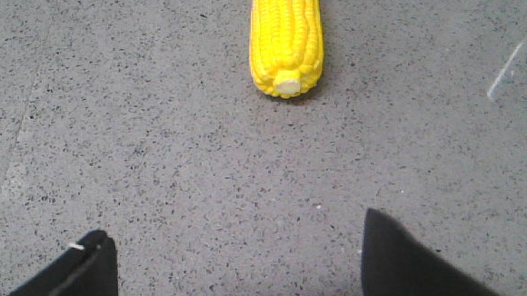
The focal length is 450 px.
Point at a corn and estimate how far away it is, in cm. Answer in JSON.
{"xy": [285, 56], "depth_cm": 28.4}
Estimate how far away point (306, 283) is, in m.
0.251
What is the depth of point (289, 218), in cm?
27.1
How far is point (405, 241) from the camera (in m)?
0.099
